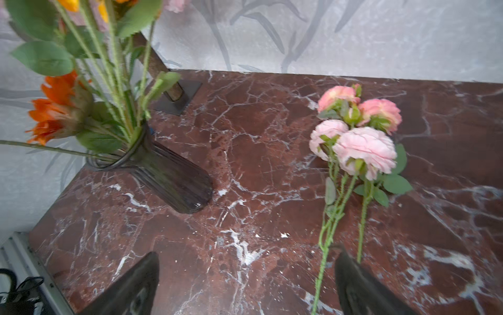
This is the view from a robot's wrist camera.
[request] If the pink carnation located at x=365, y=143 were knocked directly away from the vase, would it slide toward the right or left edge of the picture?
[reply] Right.
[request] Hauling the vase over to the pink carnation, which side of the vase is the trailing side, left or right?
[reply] Left.
